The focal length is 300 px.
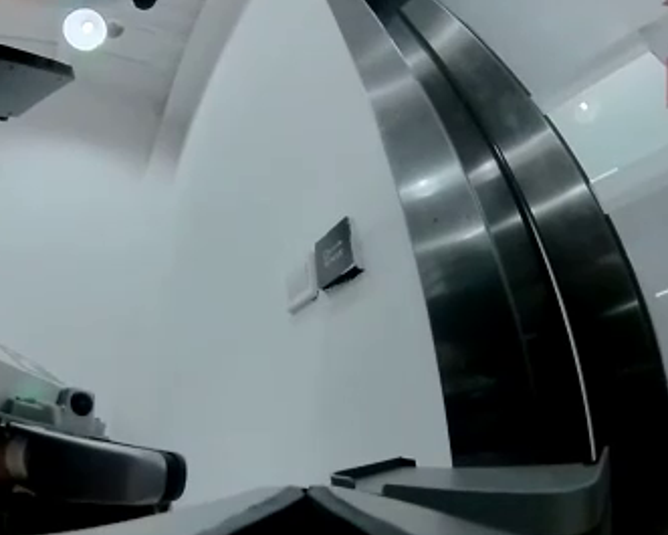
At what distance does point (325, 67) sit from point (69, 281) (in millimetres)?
3007

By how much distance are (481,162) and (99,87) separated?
5161mm

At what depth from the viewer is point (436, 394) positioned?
28.1cm

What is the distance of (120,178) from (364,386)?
12.948ft

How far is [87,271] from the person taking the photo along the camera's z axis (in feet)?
8.134

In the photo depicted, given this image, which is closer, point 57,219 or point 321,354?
point 321,354

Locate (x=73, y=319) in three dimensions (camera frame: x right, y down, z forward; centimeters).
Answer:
(-237.0, 36.8, 220.6)

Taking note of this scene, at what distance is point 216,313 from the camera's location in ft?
2.663

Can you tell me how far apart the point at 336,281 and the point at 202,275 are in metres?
0.704

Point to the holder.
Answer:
(497, 491)

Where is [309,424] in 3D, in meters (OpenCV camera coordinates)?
(-0.035, 0.240, 0.424)

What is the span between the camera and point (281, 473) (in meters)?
0.439

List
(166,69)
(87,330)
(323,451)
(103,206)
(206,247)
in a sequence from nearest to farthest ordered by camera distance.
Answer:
(323,451), (206,247), (87,330), (103,206), (166,69)

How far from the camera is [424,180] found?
312mm

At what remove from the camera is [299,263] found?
1.830 feet

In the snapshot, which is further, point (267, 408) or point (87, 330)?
point (87, 330)

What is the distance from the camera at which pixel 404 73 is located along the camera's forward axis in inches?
14.72

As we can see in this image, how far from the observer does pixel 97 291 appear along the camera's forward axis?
245.3cm
